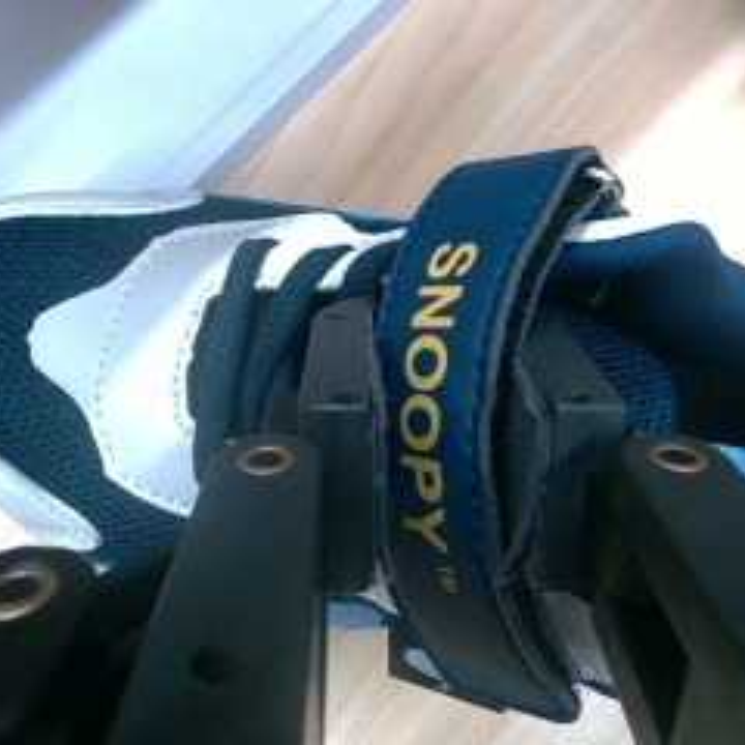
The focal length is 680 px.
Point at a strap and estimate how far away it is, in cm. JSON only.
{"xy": [501, 209], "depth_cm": 9.1}
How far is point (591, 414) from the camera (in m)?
0.080
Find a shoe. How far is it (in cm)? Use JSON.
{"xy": [107, 315], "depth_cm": 12.8}
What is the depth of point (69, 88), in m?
0.201
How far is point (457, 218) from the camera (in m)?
0.094
